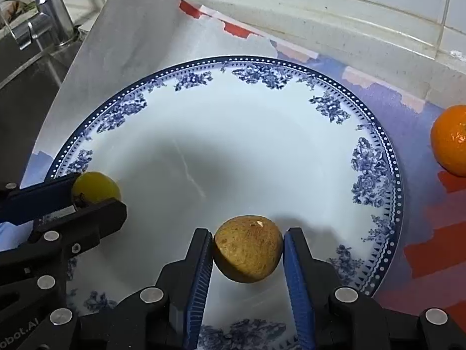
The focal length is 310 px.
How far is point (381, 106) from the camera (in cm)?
18.8
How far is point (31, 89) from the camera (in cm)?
36.2
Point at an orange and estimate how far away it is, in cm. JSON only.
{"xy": [463, 141], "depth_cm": 13.7}
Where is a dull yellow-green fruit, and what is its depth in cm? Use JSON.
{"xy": [247, 248], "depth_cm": 10.7}
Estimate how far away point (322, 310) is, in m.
0.071
